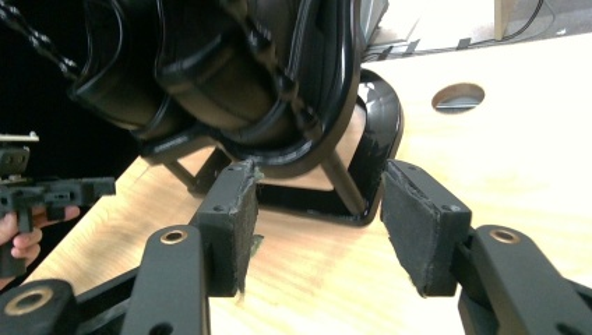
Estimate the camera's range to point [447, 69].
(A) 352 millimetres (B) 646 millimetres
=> A
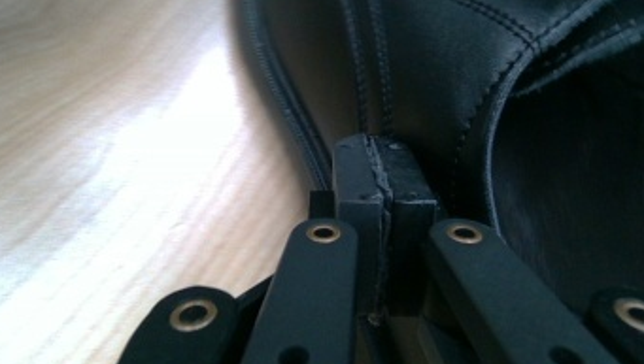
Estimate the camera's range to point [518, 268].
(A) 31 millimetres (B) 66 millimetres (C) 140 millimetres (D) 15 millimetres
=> B
